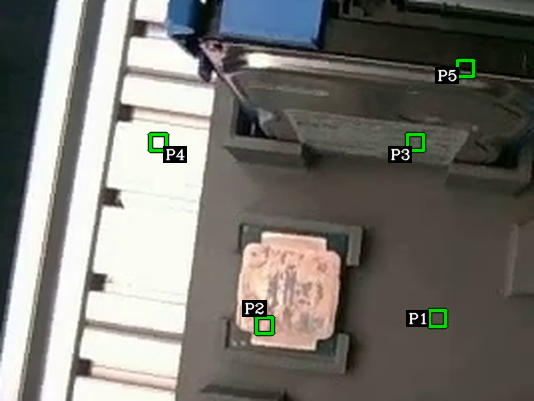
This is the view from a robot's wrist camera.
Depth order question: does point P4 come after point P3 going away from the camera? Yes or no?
Yes.

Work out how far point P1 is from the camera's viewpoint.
342 millimeters.

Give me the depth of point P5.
The camera is 206 millimeters from point P5.

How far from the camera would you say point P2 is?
The camera is 339 millimeters from point P2.

